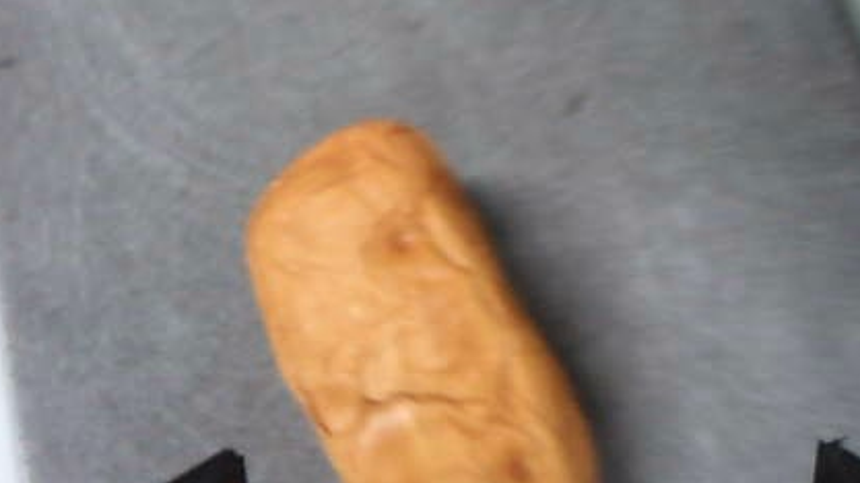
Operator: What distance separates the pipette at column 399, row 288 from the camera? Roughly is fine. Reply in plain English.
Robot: I can't find the pipette in this picture.
